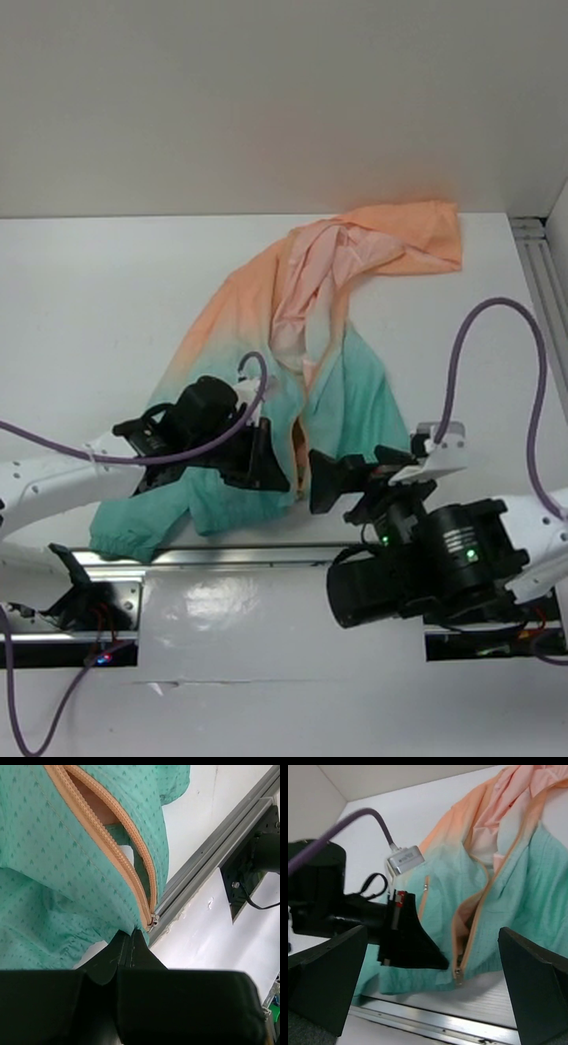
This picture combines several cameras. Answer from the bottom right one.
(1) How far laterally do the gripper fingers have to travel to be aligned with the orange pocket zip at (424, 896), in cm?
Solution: left: 3.4 centimetres
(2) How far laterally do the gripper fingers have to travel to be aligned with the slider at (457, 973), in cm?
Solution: right: 2.9 centimetres
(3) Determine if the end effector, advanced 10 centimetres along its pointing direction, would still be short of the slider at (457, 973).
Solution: no
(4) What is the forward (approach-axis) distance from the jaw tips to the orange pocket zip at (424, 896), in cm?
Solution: 26.5 centimetres
